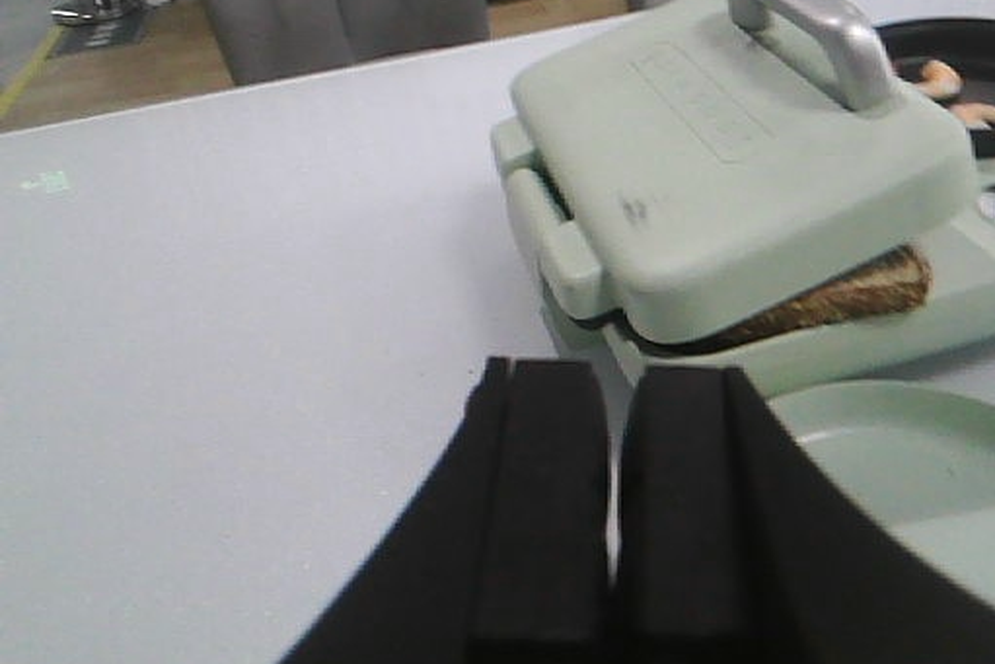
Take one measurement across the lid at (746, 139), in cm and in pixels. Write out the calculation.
Actual size ≈ 17.9 cm
Edges: (534, 249), (889, 66)
Size in the image = √((889 − 534)² + (249 − 66)²) = 399 px
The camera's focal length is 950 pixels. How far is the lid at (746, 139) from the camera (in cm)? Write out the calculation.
Distance = focal length × actual size ÷ size in the image = 950 × 17.9 ÷ 399 = 42.6 cm
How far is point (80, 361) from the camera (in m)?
0.53
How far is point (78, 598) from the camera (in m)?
0.39
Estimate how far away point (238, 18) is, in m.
1.55
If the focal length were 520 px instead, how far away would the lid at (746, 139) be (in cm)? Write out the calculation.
Distance = focal length × actual size ÷ size in the image = 520 × 17.9 ÷ 399 = 23.3 cm
